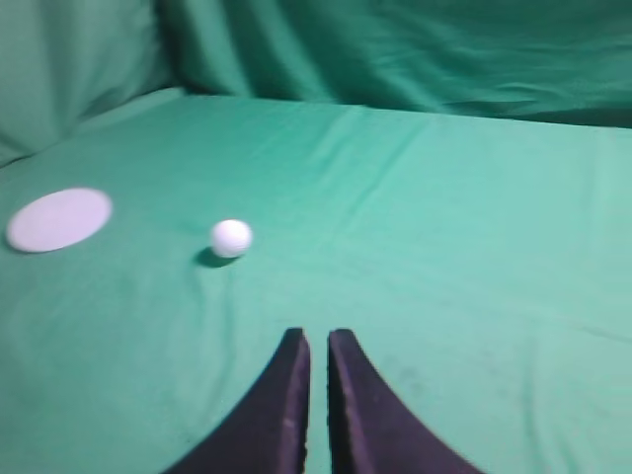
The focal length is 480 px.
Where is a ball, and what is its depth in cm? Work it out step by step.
Position in the image: (231, 236)
Opposite edges: (210, 238), (252, 238)
Span in the image = 252 - 210 = 42 px
Physical span ≈ 4.3 cm
Distance = focal length * physical span / span in the image = 480 * 4.3 / 42 = 49.1 cm
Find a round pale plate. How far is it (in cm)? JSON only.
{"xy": [62, 217], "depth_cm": 63.2}
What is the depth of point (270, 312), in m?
0.447
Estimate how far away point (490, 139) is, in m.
0.638
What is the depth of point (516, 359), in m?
0.368
